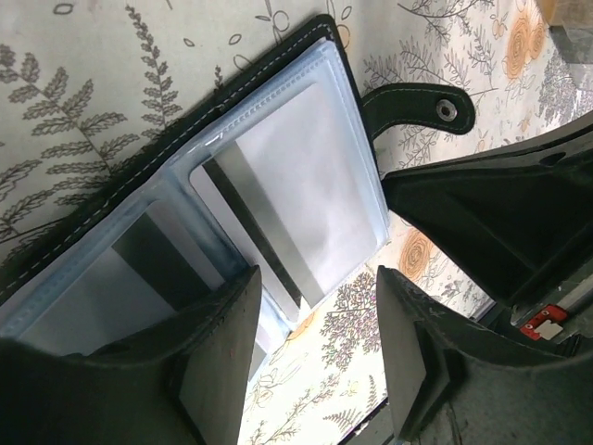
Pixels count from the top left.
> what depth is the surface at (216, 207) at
Estimated at 5.0 inches.
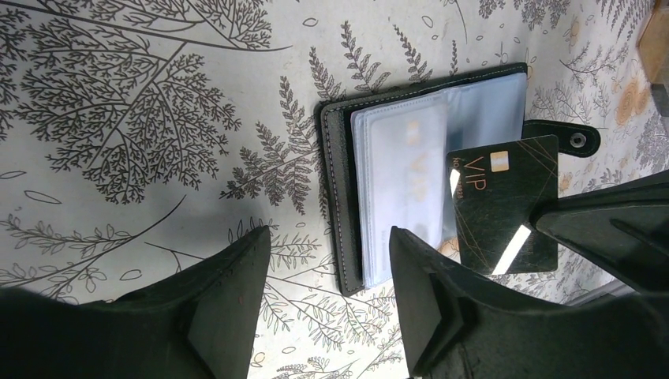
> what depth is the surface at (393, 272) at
Estimated at 5.6 inches.
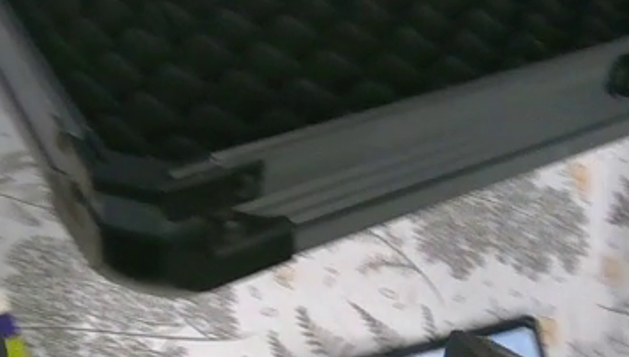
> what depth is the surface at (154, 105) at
Estimated at 8.6 inches.
